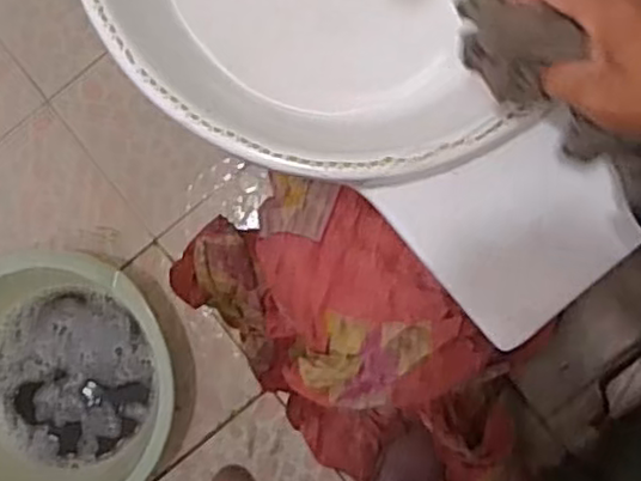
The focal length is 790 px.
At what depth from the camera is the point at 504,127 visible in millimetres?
539

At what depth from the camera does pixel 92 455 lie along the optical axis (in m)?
1.210

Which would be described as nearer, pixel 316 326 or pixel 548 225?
pixel 548 225

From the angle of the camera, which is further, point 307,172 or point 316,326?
point 316,326

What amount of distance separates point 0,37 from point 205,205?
0.444 meters

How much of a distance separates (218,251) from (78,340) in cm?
25.7

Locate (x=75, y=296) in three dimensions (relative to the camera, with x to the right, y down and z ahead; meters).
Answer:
(-0.382, 0.086, 1.224)

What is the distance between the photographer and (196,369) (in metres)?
1.274

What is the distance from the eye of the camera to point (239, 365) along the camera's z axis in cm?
126.7

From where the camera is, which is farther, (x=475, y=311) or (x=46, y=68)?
(x=46, y=68)

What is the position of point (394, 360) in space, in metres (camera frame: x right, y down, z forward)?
(0.097, 0.160, 1.102)

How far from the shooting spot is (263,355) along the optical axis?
50.03 inches

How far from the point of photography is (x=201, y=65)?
25.77 inches

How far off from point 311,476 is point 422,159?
0.835 metres

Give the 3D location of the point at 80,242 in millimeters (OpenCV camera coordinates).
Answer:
(-386, 3, 1254)

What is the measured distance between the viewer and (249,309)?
1.244 metres

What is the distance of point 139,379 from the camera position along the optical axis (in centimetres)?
122.3

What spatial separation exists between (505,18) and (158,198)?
35.46 inches

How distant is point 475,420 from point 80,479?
0.597 meters

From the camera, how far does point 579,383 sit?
1268 millimetres

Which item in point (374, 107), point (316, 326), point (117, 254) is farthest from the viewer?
point (117, 254)

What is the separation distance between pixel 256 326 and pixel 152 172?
0.297 meters

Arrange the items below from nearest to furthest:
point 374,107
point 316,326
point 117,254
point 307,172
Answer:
point 307,172
point 374,107
point 316,326
point 117,254
